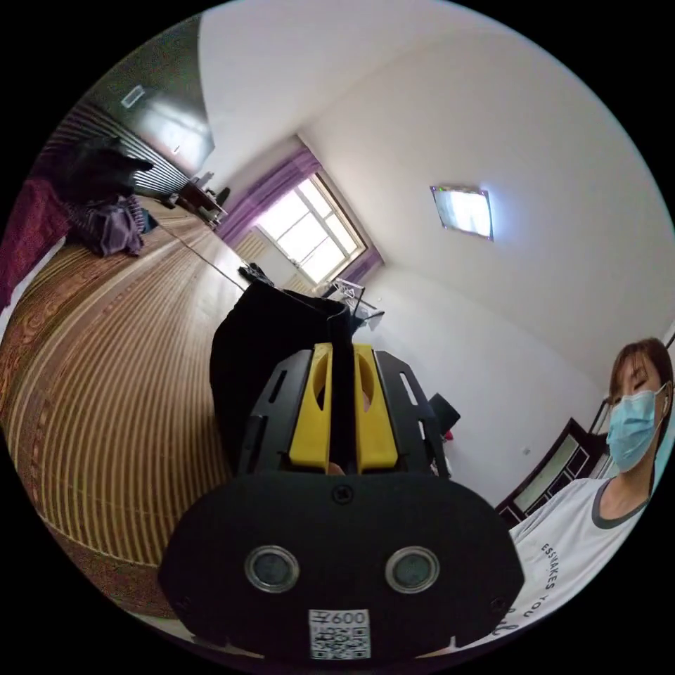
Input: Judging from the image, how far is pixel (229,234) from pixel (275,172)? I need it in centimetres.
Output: 228.7 centimetres.
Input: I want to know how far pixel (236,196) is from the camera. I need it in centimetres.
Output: 434.5 centimetres.
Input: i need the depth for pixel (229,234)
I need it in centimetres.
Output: 478.5 centimetres.
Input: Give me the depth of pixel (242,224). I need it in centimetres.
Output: 480.1 centimetres.
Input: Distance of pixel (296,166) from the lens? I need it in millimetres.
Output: 4426 millimetres.
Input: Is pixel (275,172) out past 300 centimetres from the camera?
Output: Yes.
